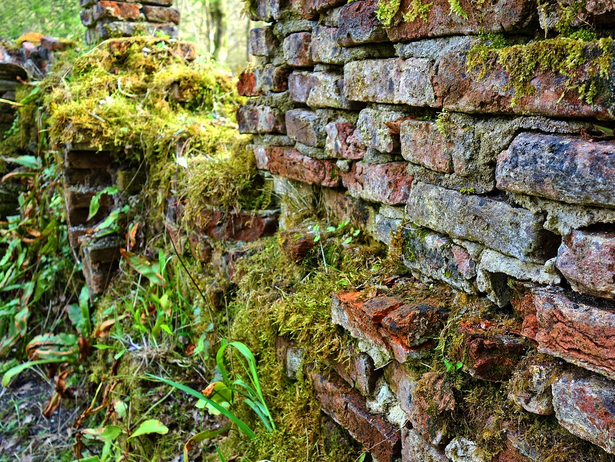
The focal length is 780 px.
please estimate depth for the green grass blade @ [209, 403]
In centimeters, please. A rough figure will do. The camera is 97 cm from the green grass blade @ [209, 403].
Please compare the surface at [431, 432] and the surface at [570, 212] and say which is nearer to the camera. It's the surface at [570, 212].
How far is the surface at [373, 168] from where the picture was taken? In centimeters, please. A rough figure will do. The depth is 90 cm.
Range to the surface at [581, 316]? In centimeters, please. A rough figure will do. Roughly 64 cm from the viewpoint.
